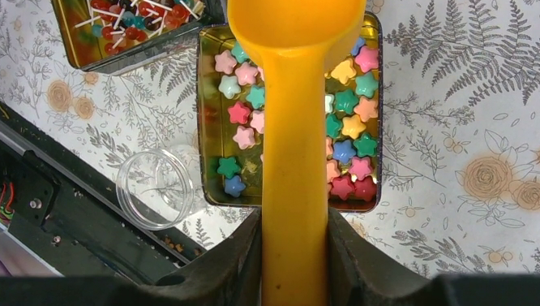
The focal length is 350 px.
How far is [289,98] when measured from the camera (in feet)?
0.381

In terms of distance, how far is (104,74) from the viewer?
0.444 m

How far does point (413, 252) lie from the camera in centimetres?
33.9

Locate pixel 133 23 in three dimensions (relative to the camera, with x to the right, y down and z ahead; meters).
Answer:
(-0.151, -0.144, 0.409)

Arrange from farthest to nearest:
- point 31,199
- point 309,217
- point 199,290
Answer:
point 31,199
point 309,217
point 199,290

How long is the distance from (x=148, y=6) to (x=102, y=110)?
0.140 meters

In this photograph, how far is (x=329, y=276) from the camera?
11.0 centimetres

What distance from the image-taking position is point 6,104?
50.1 cm

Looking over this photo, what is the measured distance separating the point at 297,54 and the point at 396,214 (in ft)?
0.890

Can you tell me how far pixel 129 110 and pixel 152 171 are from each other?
78mm

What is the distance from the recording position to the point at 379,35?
0.288 metres

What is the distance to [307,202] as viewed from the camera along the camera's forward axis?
0.111m

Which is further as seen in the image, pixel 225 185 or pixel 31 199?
pixel 31 199

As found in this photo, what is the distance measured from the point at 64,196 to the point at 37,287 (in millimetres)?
514

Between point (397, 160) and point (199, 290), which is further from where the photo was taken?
point (397, 160)

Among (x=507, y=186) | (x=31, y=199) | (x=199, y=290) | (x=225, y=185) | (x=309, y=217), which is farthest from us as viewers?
(x=31, y=199)

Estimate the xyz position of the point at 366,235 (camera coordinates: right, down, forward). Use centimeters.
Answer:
(10.0, 8.6, 35.4)

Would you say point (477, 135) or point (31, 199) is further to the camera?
point (31, 199)

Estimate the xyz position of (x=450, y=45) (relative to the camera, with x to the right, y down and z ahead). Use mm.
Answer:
(167, -100, 314)

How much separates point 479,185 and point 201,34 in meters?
0.297

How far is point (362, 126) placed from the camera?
33.1cm

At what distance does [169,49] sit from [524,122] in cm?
35.9

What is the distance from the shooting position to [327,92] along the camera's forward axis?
0.342 metres
